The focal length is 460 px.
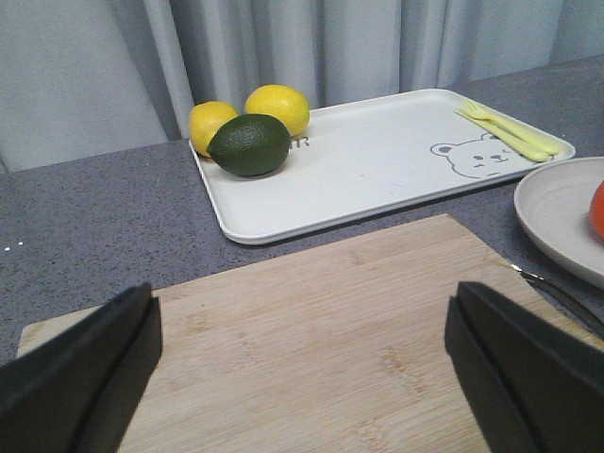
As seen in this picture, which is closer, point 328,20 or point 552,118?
point 552,118

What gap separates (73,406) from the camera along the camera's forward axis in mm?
72

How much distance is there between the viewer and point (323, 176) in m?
0.490

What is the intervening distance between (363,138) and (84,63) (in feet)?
1.098

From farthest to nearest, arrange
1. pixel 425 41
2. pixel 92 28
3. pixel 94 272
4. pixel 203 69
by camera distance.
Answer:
pixel 425 41 > pixel 203 69 > pixel 92 28 > pixel 94 272

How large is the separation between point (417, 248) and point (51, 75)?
17.51 inches

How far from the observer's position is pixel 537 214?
392mm

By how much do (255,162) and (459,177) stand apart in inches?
8.14

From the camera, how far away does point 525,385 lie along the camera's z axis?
0.267ft

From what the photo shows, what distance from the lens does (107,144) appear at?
0.583 m

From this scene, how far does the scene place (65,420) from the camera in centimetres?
7.1

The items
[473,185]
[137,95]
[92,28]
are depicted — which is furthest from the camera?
[137,95]

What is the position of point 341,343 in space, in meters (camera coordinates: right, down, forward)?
(0.023, 0.083, 0.280)

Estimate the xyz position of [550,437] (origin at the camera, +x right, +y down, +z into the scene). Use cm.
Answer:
(4.0, 3.7, 7.5)

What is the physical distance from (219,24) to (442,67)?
1.162ft

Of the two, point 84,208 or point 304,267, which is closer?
point 304,267

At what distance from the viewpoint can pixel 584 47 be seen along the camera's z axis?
82.7cm

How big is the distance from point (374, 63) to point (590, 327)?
48.3 centimetres

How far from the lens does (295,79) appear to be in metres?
0.643

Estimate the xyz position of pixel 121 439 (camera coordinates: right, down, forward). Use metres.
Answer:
(-0.035, 0.045, 0.089)

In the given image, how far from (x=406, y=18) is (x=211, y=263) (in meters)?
0.498

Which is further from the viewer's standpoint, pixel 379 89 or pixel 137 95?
pixel 379 89

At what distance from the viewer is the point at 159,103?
602mm
